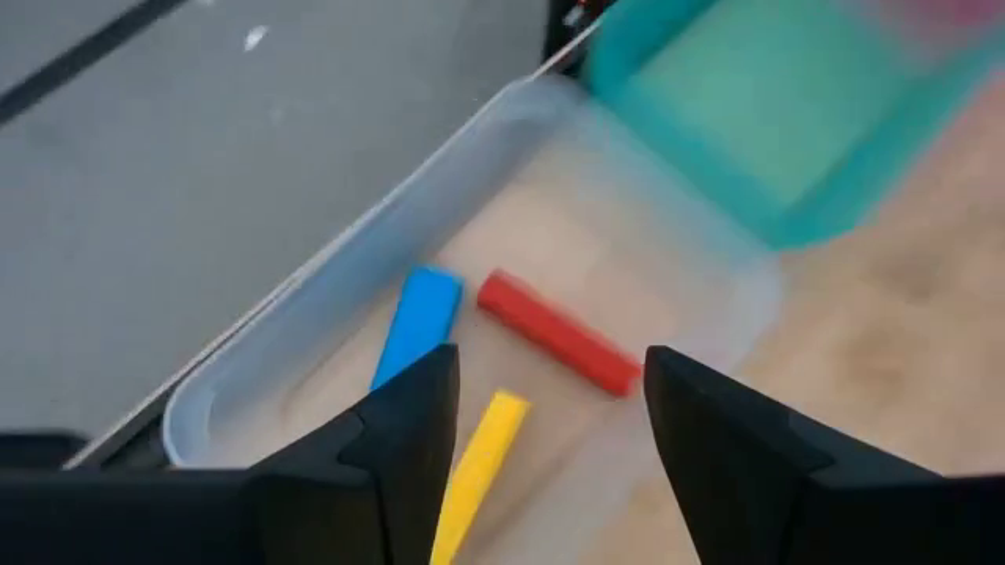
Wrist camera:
Question: When the long red bar at pixel column 584, row 350 is moved to the blue bar at pixel column 431, row 292, does it go right or left in the photo?
Answer: left

Question: Measured from the long yellow plastic bar at pixel column 479, row 463, is the blue bar at pixel column 431, row 292 up or down in the camera frame?
Answer: up

Question: In the robot's view, is the long red bar at pixel column 584, row 350 wider than 0.8 centimeters?
Answer: Yes.

Question: Determine whether the long red bar at pixel column 584, row 350 is down or up from the long yellow plastic bar at pixel column 479, row 463 in the image.
Answer: up

